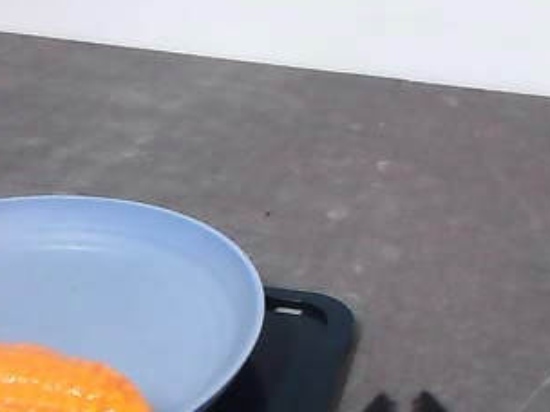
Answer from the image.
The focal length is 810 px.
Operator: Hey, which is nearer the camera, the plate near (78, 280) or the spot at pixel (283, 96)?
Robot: plate near (78, 280)
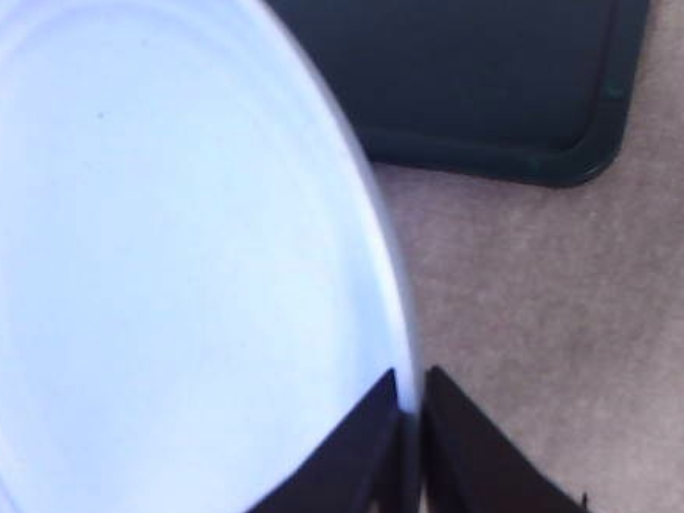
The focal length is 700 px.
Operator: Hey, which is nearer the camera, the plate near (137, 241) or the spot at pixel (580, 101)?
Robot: plate near (137, 241)
